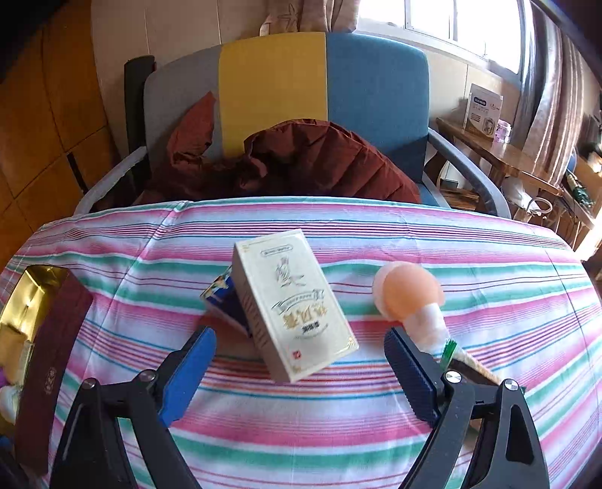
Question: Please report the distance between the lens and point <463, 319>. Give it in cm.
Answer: 19.0

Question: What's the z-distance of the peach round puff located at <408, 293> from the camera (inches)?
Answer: 7.1

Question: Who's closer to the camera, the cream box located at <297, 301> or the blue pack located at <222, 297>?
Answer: cream box

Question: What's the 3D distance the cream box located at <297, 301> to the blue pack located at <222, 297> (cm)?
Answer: 7.8

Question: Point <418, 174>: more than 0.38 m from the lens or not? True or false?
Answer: true

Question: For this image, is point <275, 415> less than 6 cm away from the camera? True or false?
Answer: false

